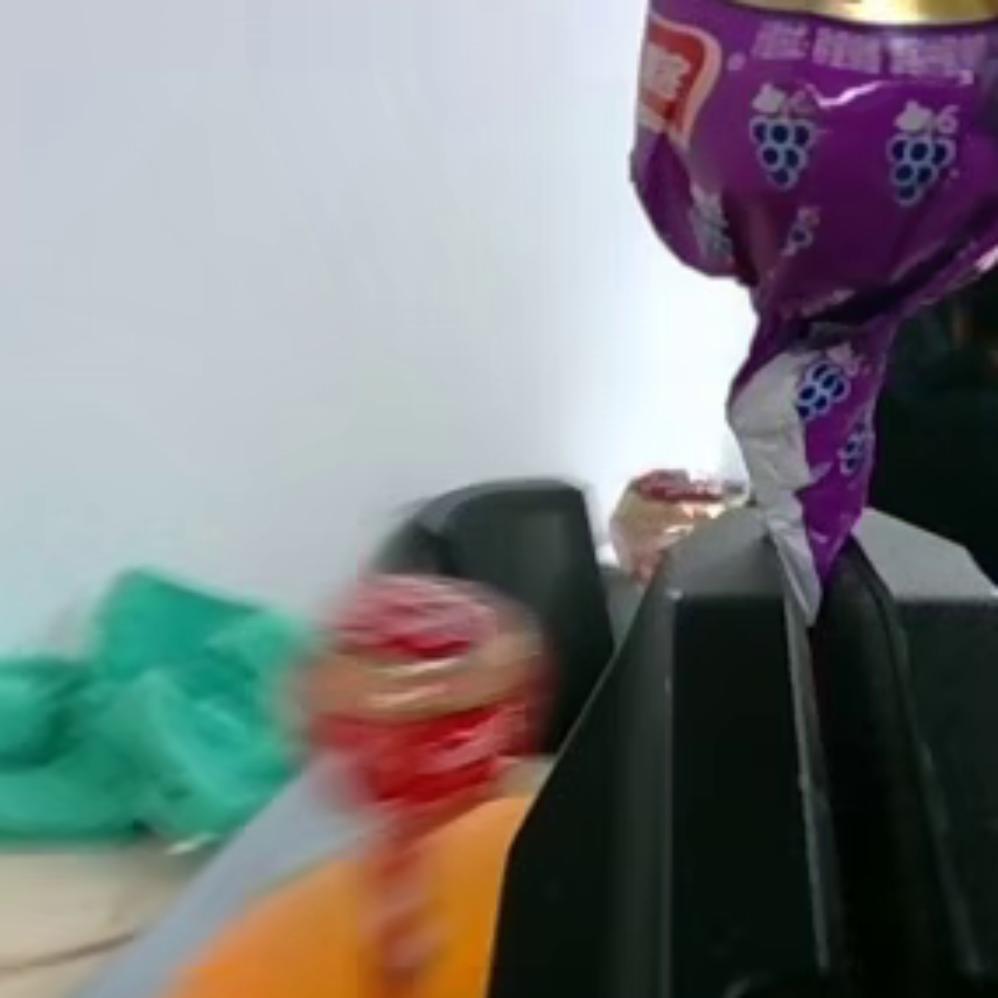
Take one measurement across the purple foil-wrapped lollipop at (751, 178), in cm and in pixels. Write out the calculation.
Physical span ≈ 2.3 cm
Edge pixels: (638, 118), (952, 287)
Span in pixels = √((952 - 638)² + (287 - 118)²) = 357 px
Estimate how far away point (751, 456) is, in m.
0.088
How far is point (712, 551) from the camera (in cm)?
8.5
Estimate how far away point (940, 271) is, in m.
0.084
